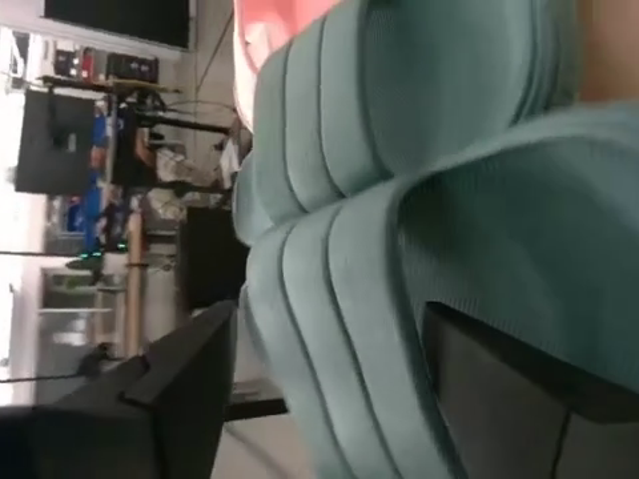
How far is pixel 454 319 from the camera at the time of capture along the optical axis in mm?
93

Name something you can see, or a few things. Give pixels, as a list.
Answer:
- slide (396,228)

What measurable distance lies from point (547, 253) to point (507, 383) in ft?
0.212

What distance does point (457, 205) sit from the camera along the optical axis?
5.22 inches

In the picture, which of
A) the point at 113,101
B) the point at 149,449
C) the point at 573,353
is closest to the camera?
the point at 149,449

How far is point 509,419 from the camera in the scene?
72mm

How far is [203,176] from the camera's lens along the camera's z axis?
3329mm

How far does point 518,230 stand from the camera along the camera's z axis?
12.7cm

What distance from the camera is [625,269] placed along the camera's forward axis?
0.112 meters

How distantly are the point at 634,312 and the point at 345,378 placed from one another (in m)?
0.076

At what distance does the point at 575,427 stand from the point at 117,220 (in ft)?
10.502

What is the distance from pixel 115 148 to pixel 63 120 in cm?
35.6

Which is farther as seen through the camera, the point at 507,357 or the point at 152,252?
the point at 152,252

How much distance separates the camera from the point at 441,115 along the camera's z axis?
15.6cm

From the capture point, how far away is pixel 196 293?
232.0 centimetres

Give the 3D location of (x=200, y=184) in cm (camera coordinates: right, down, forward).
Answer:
(-92.8, -42.8, 329.2)

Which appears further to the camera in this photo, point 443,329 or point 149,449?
point 443,329

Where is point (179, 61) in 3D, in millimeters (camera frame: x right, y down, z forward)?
(-1532, -1932, 4595)
